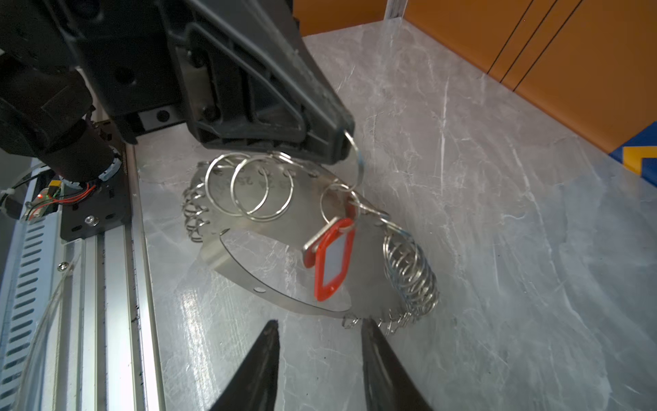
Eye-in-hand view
is the point at 222,33 closer than 0.2m to the camera
(Y/N)

Y.

how much further is the point at 588,51 than the point at 82,336 from the cam
Measure in m. Digits only.

0.179

Work out how far the point at 389,194 is from the camera's viewpoint. Measure in m. Digits only.

0.332

Compare the depth of the point at 268,358 and the point at 476,325; which is closer to the camera?

point at 268,358

how far away is the point at 89,36 from the camera in this shot
Measure in m. Digits only.

0.076

